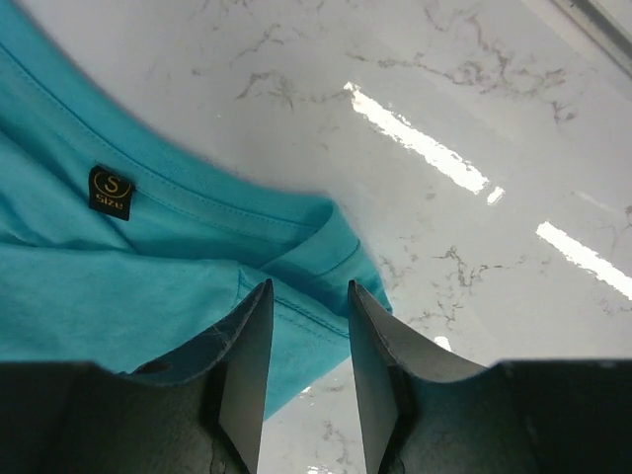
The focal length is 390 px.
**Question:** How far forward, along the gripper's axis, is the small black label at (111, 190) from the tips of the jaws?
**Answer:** 1.1 inches

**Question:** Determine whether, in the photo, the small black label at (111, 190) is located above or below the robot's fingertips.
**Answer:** above

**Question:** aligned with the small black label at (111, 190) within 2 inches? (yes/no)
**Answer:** no

